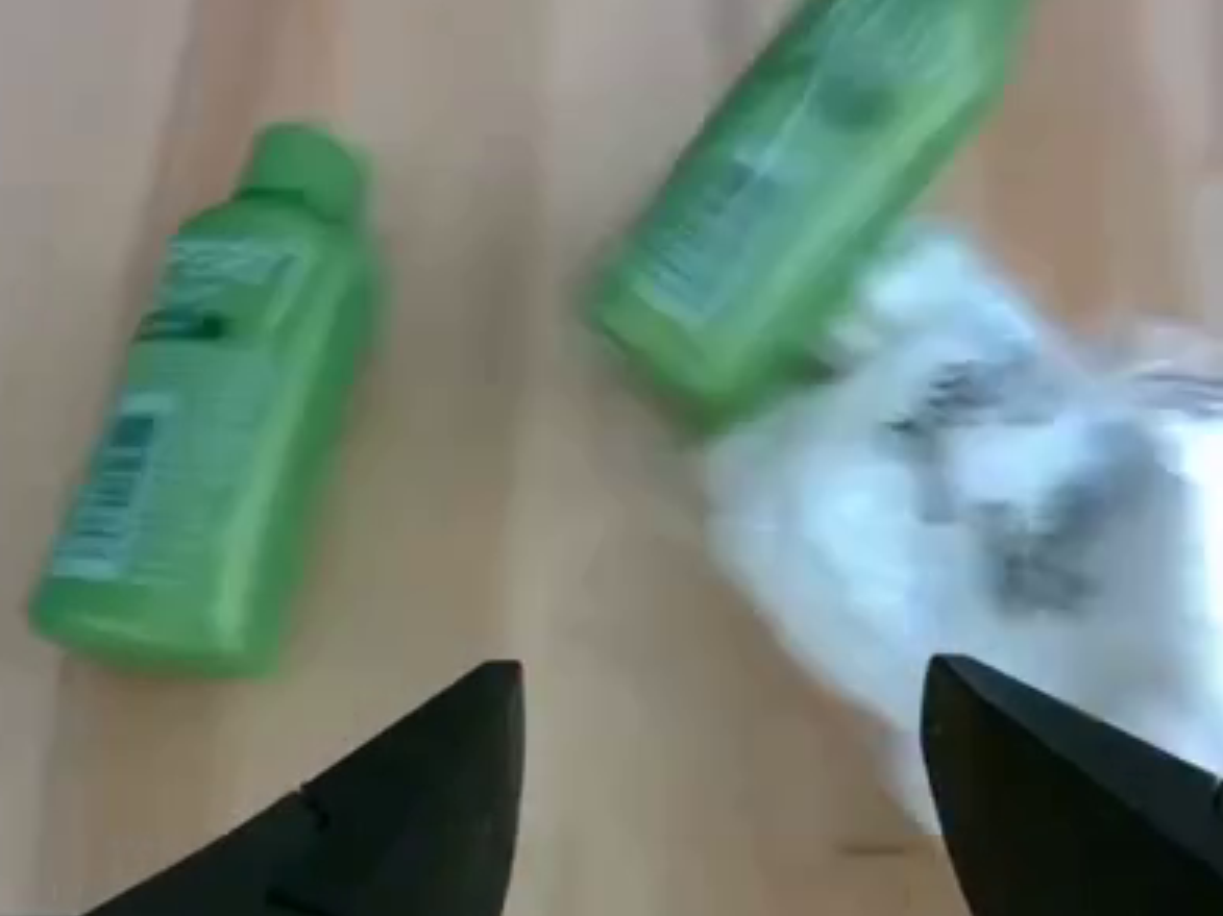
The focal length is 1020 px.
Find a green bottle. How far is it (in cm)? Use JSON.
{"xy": [164, 595], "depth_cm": 14.8}
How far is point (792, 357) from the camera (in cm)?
16.7
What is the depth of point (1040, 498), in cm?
15.7
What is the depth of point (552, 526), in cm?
18.2
